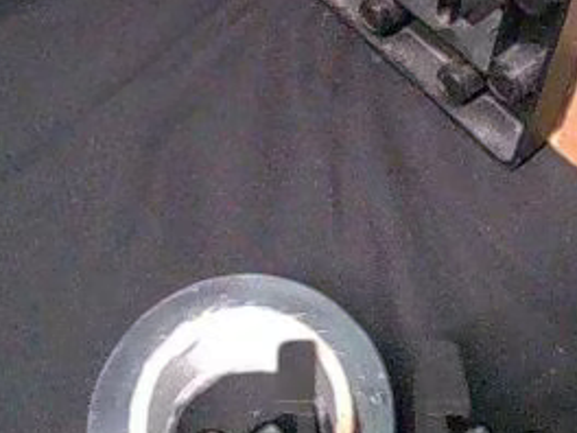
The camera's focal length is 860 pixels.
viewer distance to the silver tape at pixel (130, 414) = 7 in.
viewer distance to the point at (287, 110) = 9 in.
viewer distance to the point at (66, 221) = 9 in.
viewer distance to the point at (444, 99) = 9 in.
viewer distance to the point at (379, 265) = 8 in.
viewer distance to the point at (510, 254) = 8 in.
